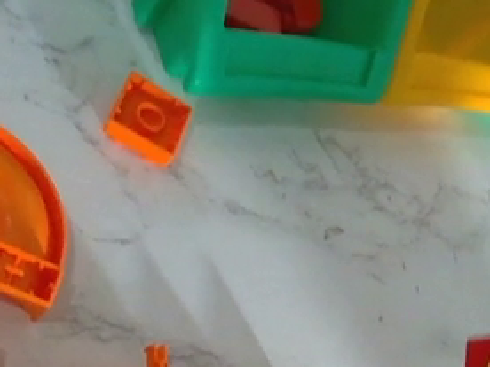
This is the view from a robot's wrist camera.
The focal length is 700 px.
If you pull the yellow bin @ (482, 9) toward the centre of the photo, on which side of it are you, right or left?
left
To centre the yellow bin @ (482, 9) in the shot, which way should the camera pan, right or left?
right
